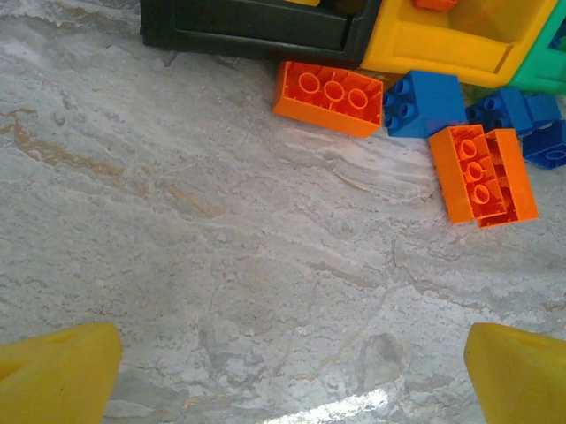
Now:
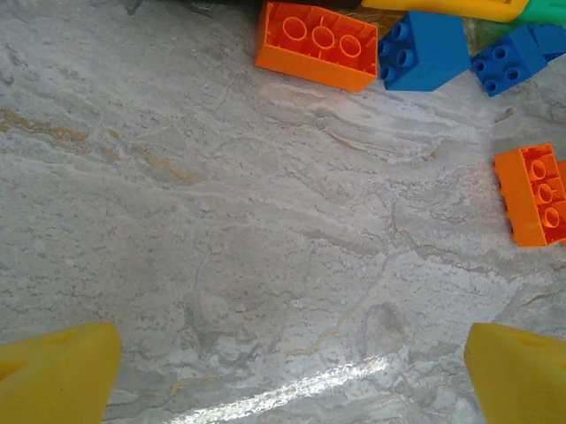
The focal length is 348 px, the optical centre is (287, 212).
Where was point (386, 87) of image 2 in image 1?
[390, 134]
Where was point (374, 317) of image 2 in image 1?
[373, 347]
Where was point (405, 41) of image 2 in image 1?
[407, 95]
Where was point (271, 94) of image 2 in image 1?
[285, 137]
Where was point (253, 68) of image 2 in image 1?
[270, 114]
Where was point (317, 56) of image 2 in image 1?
[328, 108]
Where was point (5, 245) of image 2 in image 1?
[46, 265]
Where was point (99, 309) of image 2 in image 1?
[123, 327]
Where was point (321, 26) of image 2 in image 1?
[332, 80]
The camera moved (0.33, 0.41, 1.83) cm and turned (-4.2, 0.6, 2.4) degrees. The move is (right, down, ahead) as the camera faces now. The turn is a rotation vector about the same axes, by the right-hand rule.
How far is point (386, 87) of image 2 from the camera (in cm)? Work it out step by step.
In image 1: (390, 134)
Lens distortion: small
Without the rotation = (390, 134) rotated by (4.2, -0.6, -2.4) degrees = (384, 103)
Parallax in y = 103 - 87 = 16 px
Pixels from centre = 103 - 212 = -109 px
Depth = (focal length * move down - pixels from centre * move ahead) / parallax = (348 * 0.41 - (-109) * 1.83) / 16 = (142.68 - (-199.47)) / 16 = 342.15 / 16 = 21.4 cm
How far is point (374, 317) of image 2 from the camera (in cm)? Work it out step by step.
In image 1: (373, 347)
Lens distortion: small
Without the rotation = (373, 347) rotated by (4.2, -0.6, -2.4) degrees = (372, 315)
Parallax in x = 372 - 374 = -2 px, too small to triangulate
Estimated depth: about 19.0 cm
